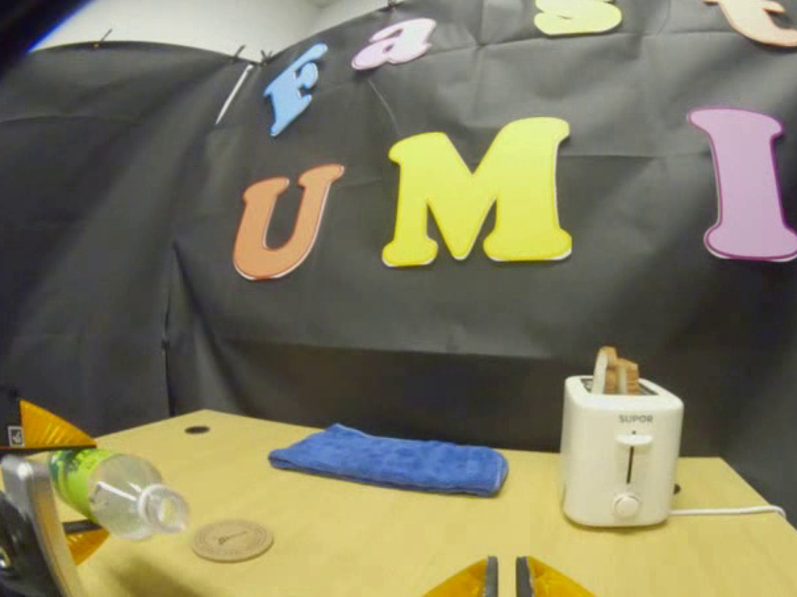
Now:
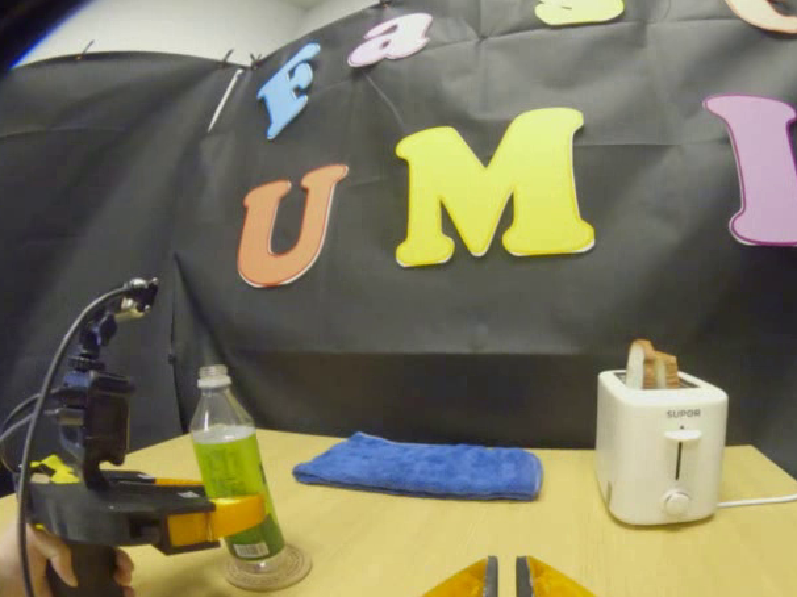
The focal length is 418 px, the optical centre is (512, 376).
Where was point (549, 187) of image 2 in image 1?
[531, 195]
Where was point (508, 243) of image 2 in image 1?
[488, 248]
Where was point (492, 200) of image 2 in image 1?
[476, 206]
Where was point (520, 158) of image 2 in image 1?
[505, 166]
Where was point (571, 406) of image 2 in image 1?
[541, 410]
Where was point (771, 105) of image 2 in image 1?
[756, 120]
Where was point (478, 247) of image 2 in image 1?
[459, 251]
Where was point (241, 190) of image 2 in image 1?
[241, 184]
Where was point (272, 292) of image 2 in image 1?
[264, 285]
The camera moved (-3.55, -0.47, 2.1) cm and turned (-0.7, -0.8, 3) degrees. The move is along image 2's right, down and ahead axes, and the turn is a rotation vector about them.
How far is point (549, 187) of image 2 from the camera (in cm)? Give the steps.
Same point in image 1: (531, 195)
Lens distortion: too large to triangulate
Depth by eye ≈ 59.6 cm
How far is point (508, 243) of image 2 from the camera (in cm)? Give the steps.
Same point in image 1: (488, 248)
Lens distortion: too large to triangulate
Depth by eye ≈ 62.8 cm
